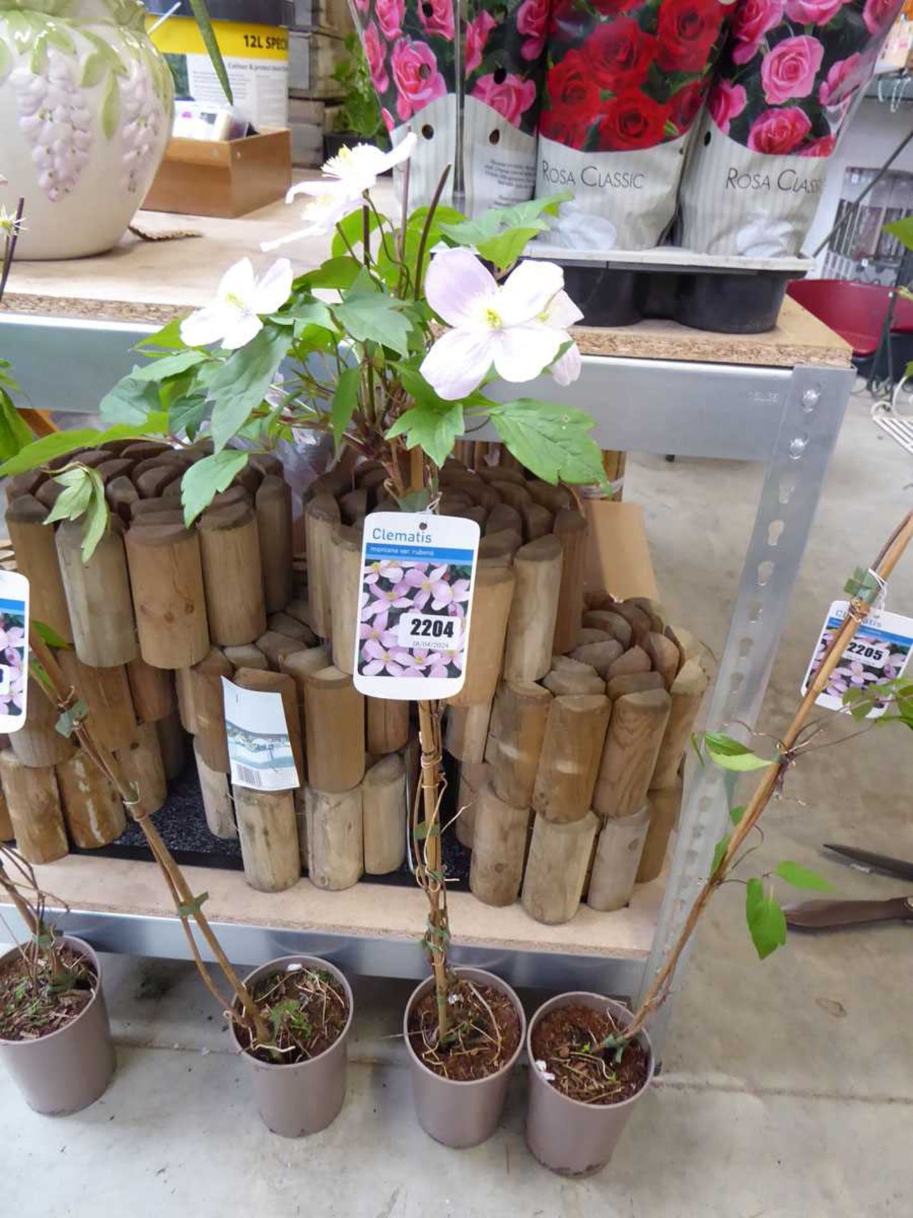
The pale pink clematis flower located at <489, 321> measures 3 inches across.
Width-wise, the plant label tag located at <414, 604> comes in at 3 inches.
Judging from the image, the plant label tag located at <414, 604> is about 5 inches long.
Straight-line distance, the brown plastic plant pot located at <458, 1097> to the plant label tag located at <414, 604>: 22 inches.
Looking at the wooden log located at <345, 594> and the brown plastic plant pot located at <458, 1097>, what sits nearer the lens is the wooden log.
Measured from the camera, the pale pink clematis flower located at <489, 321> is 25 inches away.
